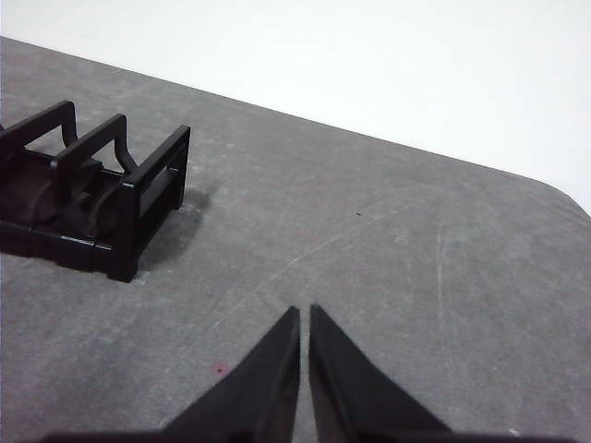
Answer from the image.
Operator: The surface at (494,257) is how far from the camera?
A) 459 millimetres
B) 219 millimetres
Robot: A
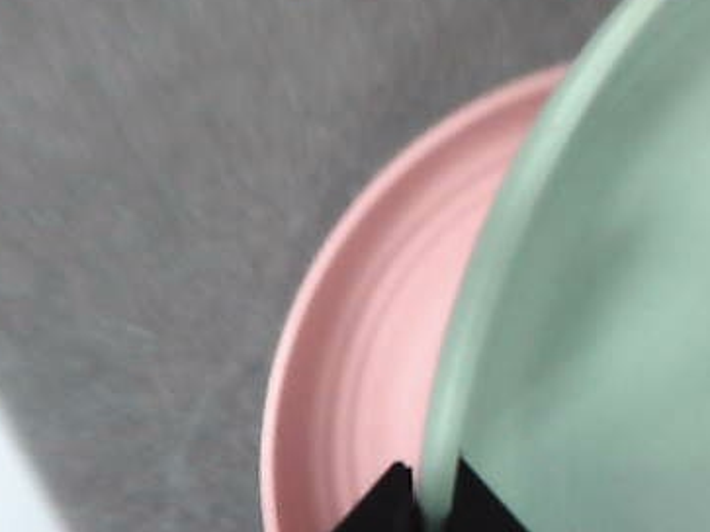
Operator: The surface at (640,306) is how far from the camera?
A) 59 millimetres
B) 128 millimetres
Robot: B
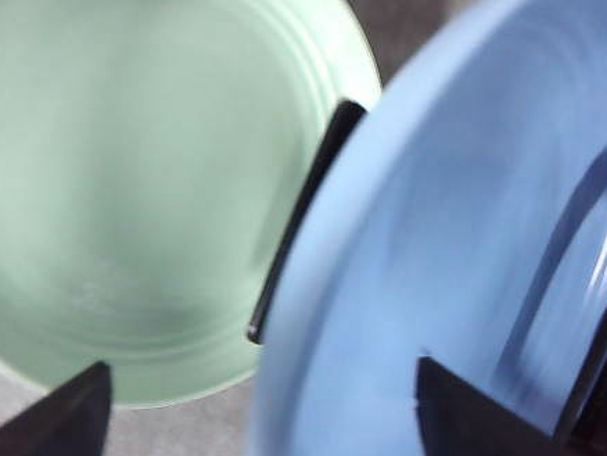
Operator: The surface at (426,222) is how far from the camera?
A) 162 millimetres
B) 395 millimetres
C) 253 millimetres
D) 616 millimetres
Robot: A
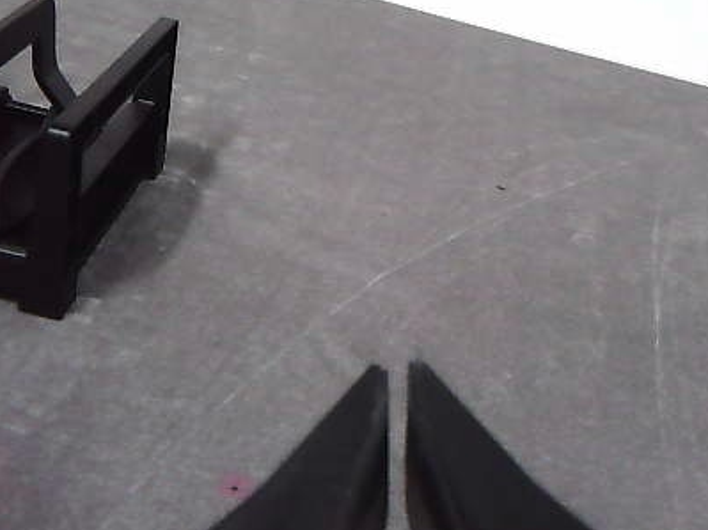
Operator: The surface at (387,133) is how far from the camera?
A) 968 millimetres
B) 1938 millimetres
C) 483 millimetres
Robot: C
